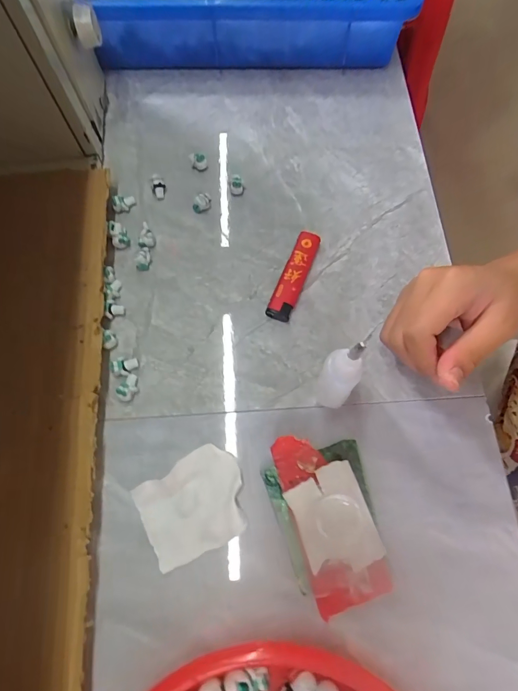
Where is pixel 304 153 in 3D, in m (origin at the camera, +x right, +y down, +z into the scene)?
(0.042, -0.175, 0.353)

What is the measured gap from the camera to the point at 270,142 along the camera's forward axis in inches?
14.07

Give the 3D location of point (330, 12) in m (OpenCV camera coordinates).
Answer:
(0.063, -0.290, 0.339)

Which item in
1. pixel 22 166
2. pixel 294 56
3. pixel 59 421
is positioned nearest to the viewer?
pixel 59 421

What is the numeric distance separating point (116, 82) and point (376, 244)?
0.311 metres

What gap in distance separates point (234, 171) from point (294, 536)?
0.977 feet

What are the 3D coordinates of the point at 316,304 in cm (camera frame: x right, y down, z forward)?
(4.6, -3.2, 30.0)

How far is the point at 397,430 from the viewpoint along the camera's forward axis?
266mm

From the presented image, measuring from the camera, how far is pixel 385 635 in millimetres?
222

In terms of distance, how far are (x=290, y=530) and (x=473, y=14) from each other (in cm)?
147.1

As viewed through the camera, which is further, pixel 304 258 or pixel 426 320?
pixel 304 258

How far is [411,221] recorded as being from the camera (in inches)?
12.83

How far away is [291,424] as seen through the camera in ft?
0.884

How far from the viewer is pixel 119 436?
0.269 metres

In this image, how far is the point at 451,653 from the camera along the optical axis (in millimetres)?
219

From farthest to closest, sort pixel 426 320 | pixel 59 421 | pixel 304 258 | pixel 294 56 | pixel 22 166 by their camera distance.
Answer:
1. pixel 294 56
2. pixel 22 166
3. pixel 304 258
4. pixel 59 421
5. pixel 426 320

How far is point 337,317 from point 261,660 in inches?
8.76

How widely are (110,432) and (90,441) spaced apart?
2.0cm

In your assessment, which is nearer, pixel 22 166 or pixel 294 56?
pixel 22 166

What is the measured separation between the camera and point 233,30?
0.352 meters

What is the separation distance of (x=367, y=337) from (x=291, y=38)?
0.968 feet

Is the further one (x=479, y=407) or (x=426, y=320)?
(x=479, y=407)

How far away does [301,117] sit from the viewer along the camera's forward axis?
374 millimetres
